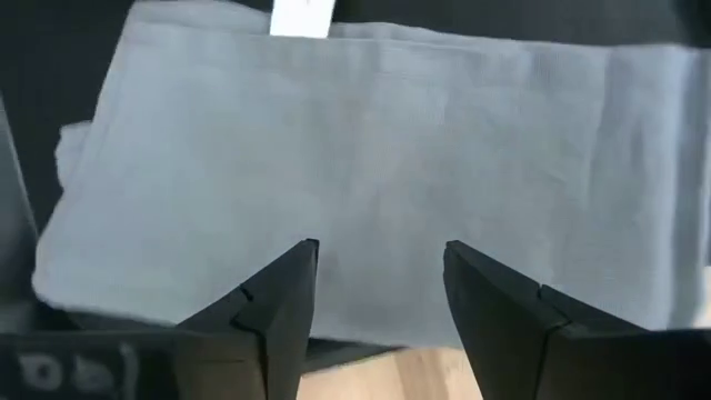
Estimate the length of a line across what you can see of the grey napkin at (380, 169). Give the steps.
Real size: about 13.5 cm
Opposite edges: (364, 341), (395, 26)
Size in pixels = sqrt((395 - 364)^2 + (341 - 26)^2) = 317 px
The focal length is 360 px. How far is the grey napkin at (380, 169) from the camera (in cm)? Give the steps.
Depth = focal length * real size / size in pixels = 360 * 13.5 / 317 = 15.3 cm
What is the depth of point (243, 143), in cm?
16.0
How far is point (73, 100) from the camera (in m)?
0.172
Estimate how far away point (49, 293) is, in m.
0.165
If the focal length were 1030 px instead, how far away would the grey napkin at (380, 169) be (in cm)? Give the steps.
Depth = focal length * real size / size in pixels = 1030 * 13.5 / 317 = 43.9 cm
